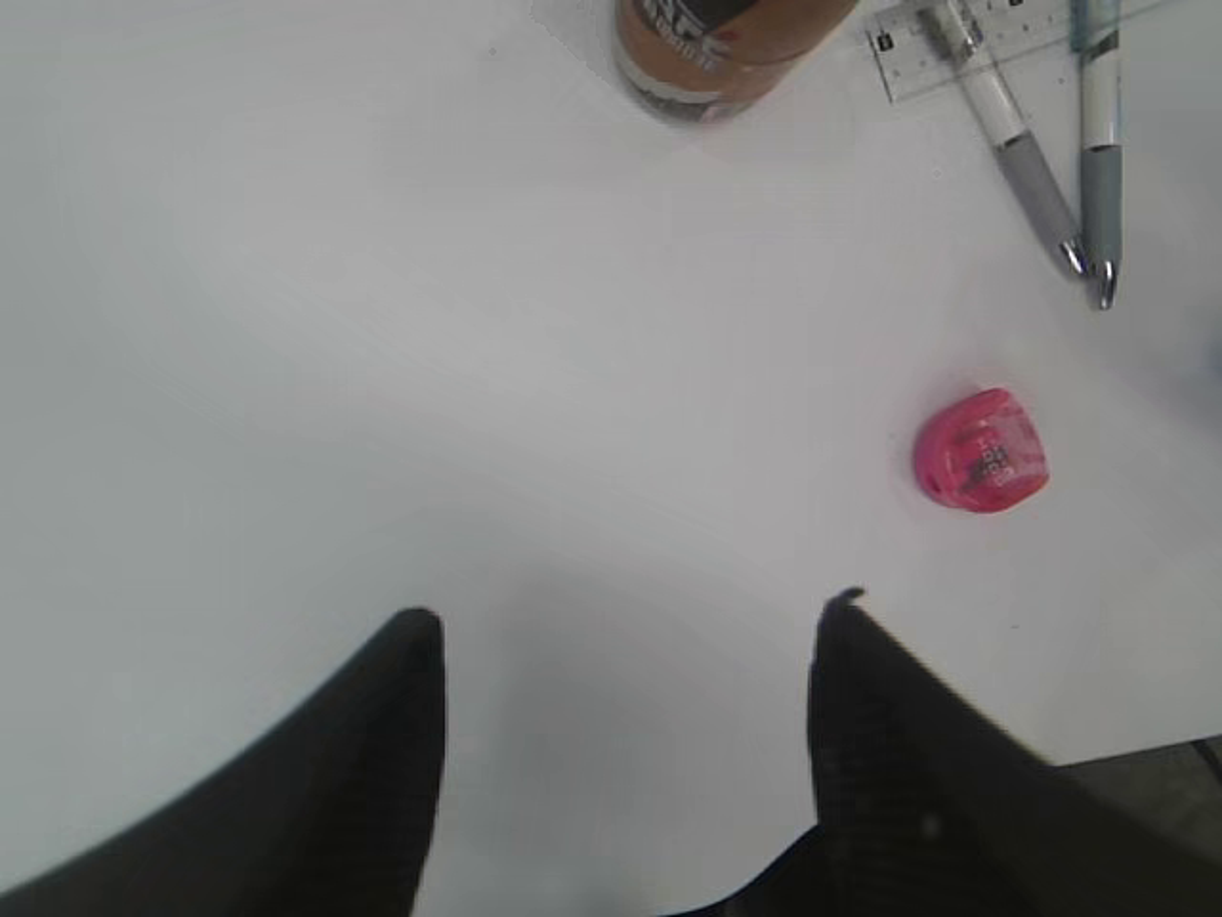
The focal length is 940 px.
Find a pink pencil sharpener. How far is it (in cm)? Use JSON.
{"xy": [978, 459], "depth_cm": 31.6}
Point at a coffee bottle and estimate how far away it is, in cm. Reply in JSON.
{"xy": [701, 58], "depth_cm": 25.6}
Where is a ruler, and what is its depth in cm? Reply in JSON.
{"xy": [927, 71], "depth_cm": 32.2}
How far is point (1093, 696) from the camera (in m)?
0.347
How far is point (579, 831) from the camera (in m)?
0.314
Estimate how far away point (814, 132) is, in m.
0.319
